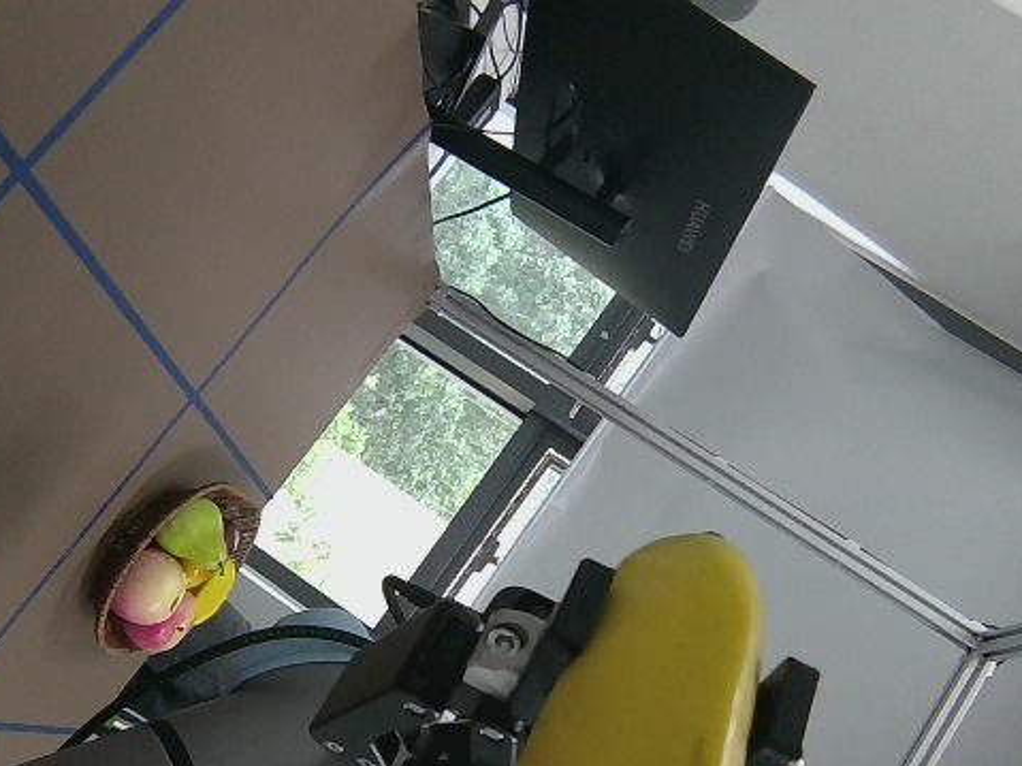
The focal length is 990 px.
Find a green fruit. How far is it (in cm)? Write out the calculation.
Position in the image: (190, 534)
Endpoints: (177, 514), (220, 557)
Size in the image = √((220 - 177)² + (557 - 514)²) = 61 px
Real size ≈ 6.8 cm
Distance = focal length · real size / size in the image = 990 · 6.8 / 61 = 110.4 cm
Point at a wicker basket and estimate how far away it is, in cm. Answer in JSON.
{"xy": [124, 543], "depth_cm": 104.6}
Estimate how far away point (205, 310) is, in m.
0.93
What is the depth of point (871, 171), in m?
2.55
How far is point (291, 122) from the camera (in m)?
0.86
